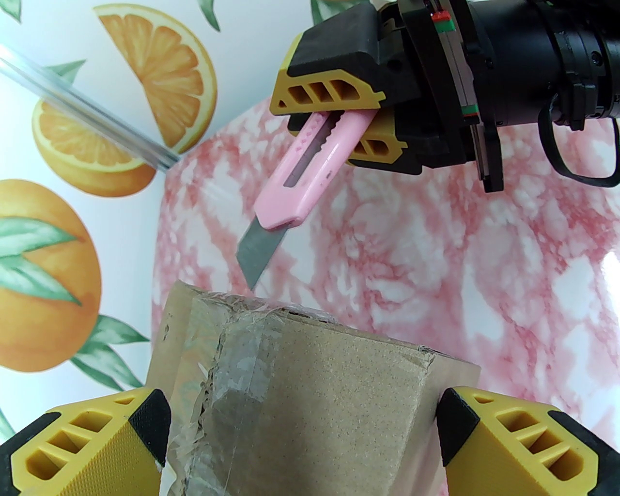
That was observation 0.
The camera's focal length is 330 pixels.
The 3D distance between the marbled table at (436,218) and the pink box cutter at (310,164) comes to one hundred eighty-two millimetres.
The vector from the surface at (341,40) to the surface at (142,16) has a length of four hundred forty-five millimetres.
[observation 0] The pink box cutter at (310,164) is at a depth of one hundred nineteen millimetres.
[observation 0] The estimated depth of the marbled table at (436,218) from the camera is two hundred sixty-two millimetres.
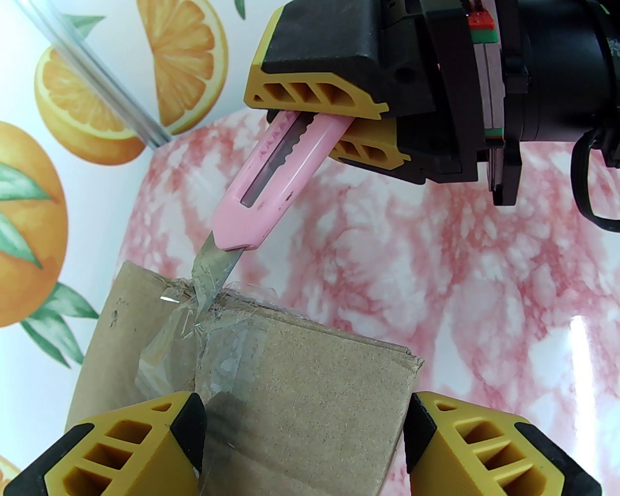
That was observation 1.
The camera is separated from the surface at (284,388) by eighty-eight millimetres.
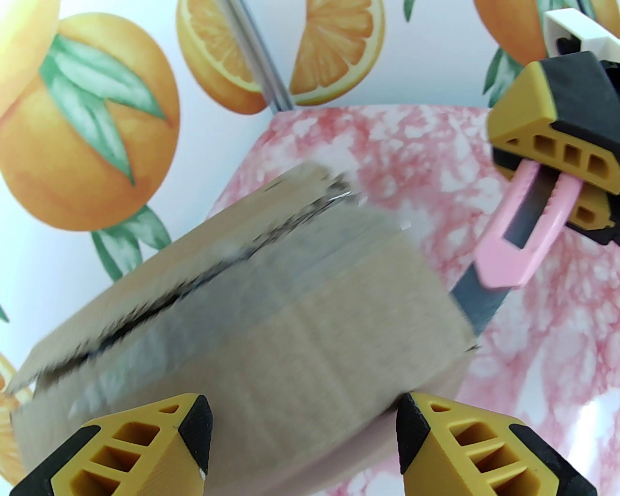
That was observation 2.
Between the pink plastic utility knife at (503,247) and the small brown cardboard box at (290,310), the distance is seventy-four millimetres.
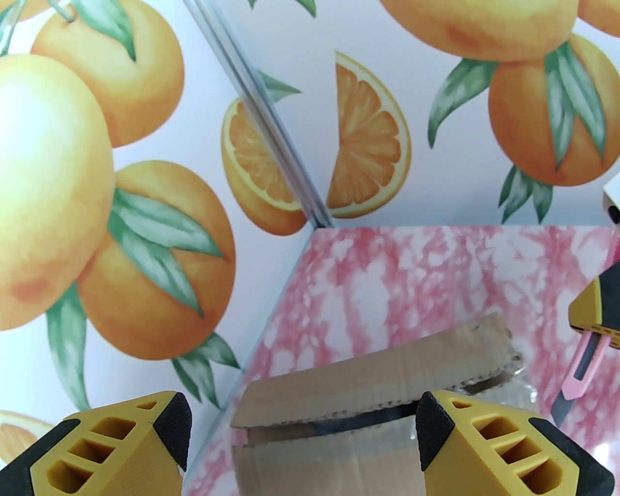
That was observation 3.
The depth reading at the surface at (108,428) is sixty-six millimetres.
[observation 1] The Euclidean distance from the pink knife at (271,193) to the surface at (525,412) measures two hundred twenty-six millimetres.
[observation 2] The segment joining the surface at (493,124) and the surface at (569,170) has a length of thirty-eight millimetres.
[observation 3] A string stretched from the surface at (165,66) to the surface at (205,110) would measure one hundred millimetres.
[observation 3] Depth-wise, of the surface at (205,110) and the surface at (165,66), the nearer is the surface at (165,66).
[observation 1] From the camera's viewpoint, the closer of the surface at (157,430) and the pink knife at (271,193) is the surface at (157,430).
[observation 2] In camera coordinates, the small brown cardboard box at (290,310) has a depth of one hundred one millimetres.
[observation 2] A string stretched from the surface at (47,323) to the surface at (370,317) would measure three hundred forty-nine millimetres.
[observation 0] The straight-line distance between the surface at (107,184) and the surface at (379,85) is five hundred twenty-five millimetres.
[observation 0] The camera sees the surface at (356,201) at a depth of three hundred fifteen millimetres.
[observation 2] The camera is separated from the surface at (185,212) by four hundred forty millimetres.
